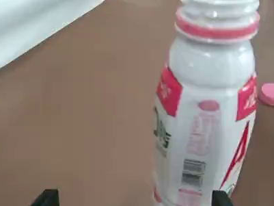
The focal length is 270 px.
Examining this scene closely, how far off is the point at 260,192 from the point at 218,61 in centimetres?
18.4

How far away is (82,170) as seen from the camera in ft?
0.939

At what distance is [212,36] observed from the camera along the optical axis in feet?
0.406

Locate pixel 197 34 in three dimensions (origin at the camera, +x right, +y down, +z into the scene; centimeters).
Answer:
(2.9, -3.3, 12.6)

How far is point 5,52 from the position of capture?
0.509 meters

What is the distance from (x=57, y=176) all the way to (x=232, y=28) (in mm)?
234

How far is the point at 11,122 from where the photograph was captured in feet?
1.152

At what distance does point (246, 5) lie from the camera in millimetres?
118

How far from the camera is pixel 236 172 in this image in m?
0.179

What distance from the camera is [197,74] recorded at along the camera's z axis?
0.134 meters

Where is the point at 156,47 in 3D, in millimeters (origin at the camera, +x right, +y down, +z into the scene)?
(38, -103, 496)

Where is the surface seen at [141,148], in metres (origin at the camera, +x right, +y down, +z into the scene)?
(0.006, 0.052, 0.307)

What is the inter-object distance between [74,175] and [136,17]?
0.434 metres

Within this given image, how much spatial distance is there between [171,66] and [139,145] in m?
0.179

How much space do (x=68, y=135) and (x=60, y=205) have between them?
9.3 centimetres

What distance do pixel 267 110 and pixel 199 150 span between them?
0.781 feet

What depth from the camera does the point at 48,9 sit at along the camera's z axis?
2.247 feet

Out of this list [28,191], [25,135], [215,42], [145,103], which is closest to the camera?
[215,42]

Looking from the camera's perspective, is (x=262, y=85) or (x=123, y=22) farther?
(x=123, y=22)

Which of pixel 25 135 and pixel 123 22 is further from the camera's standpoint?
pixel 123 22

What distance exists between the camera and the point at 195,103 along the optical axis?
140mm

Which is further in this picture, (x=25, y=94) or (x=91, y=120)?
(x=25, y=94)

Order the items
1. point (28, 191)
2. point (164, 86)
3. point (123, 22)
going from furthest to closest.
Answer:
point (123, 22) > point (28, 191) > point (164, 86)
